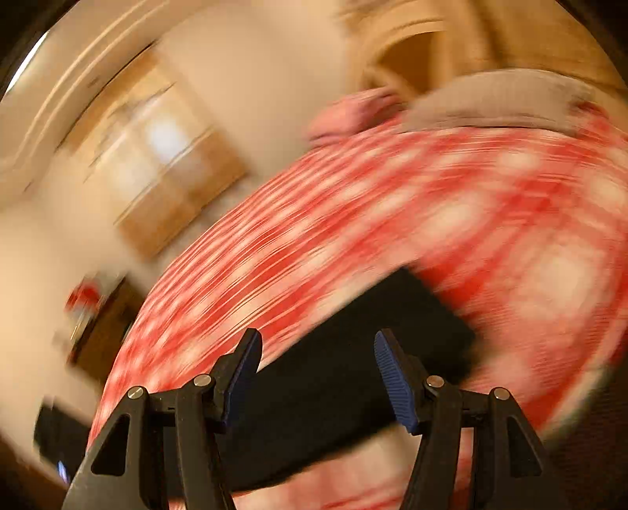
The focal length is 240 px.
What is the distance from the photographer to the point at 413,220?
311mm

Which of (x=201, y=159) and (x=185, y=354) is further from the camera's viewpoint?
(x=201, y=159)

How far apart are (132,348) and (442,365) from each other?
98.0 cm

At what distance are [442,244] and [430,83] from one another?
1.09 m

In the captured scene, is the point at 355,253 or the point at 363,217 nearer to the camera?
the point at 355,253

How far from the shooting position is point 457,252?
21.3cm

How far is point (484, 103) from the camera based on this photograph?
0.38 metres

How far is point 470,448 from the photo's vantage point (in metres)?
0.09

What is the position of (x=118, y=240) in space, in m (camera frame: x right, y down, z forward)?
(-2.217, -0.334, 2.034)

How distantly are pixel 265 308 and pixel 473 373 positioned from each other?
0.34 metres

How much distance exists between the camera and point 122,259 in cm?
213.6

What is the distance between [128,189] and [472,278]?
2.77m

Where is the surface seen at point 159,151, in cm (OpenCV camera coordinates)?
(-152.6, -116.0, 178.5)

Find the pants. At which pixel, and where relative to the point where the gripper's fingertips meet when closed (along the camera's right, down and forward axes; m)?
[353,377], offset (0.029, 0.047, 0.046)

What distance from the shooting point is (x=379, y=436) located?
0.13 metres

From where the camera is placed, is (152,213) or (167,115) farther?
(152,213)

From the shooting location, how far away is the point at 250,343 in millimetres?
98

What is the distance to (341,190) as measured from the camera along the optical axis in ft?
1.96

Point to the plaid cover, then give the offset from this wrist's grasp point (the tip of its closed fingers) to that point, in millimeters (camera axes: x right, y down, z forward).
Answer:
[471, 220], offset (178, -94, 102)
